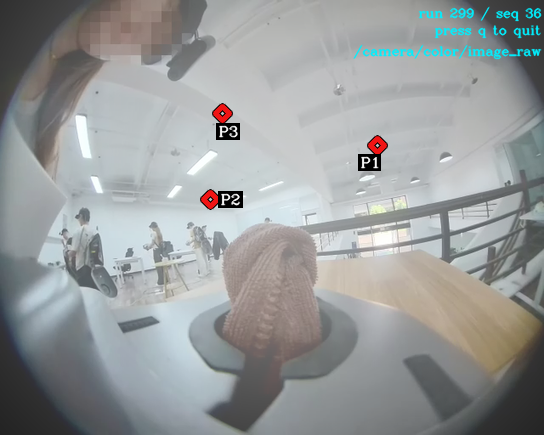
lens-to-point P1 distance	3.65 meters
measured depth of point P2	6.56 meters
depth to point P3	0.98 meters
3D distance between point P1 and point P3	5.36 meters
